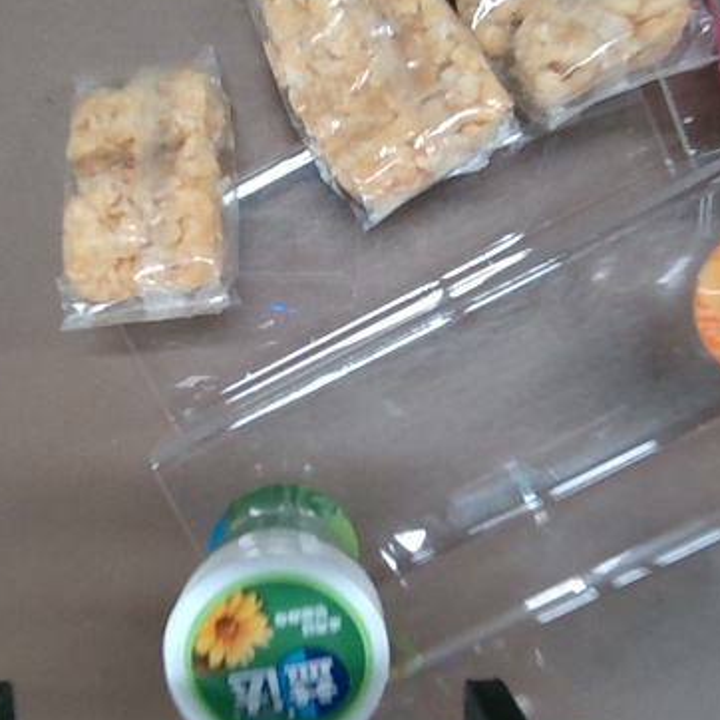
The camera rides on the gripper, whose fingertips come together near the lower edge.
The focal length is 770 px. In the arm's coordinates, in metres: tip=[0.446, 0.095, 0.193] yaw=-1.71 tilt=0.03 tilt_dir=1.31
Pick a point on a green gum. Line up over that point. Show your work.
Green gum: at (277, 649)
Spot straight below the gripper: (258, 634)
Gap right in the picture ≈ 0.005 m
Gap up in the picture ≈ -0.004 m
Picture right, in the arm's axes = (cos(yaw), sin(yaw)) = (cos(-1.71), sin(-1.71)) = (-0.139, -0.990)
Picture up, in the arm's axes = (-sin(yaw), cos(yaw)) = (0.990, -0.139)
Move = gap right × picture right + gap up × picture up = 0.005 × (-0.139, -0.990) + (-0.004) × (0.990, -0.139) = (-0.005, -0.004) m
New position = tip + move = (0.446, 0.095) + (-0.005, -0.004) = (0.441, 0.091) m
Distance to move = √((-0.005)² + (-0.004)²) = 0.006 m
Lined up before the move (within 0.02 m)? 0.006 < 0.02, so yes
